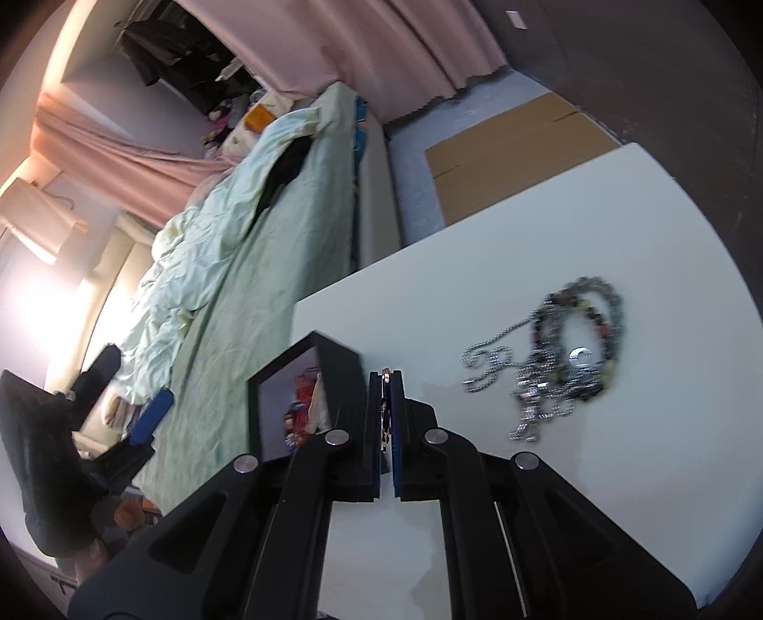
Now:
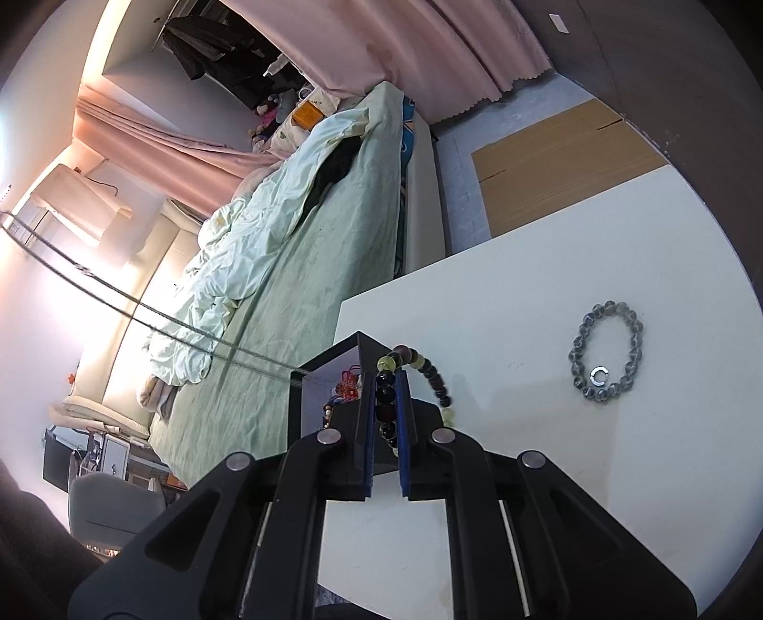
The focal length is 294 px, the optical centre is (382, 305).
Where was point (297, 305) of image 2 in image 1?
[251, 311]
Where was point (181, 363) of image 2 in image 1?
[141, 380]
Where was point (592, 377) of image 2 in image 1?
[574, 360]
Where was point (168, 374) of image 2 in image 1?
[130, 392]
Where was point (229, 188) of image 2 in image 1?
[182, 197]
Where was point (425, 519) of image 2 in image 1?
[406, 525]
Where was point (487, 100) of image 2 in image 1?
[441, 98]
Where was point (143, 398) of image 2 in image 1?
[108, 419]
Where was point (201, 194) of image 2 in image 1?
[155, 204]
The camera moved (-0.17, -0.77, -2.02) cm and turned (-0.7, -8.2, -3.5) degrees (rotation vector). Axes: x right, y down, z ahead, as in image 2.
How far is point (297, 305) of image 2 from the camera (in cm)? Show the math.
In image 1: (251, 311)
Lens distortion: too large to triangulate
Depth by eye ≈ 52.3 cm
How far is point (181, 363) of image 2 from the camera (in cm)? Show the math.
In image 1: (141, 380)
Lens distortion: too large to triangulate
Depth by eye ≈ 90.0 cm
